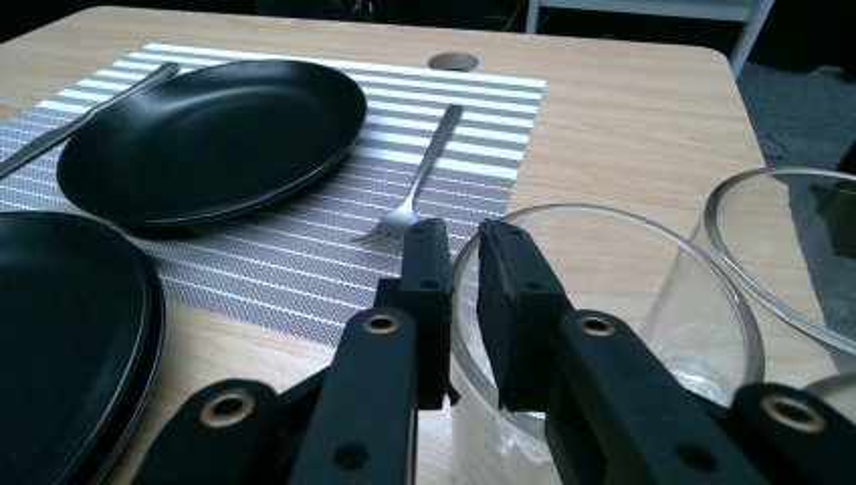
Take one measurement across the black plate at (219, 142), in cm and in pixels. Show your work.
True size ≈ 20.2 cm
Edge pixels: (59, 182), (364, 106)
Apparent size = sqrt((364 - 59)^2 + (182 - 106)^2) = 314 px
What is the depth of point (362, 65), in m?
0.432
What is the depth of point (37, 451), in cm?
16.7
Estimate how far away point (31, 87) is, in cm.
43.7
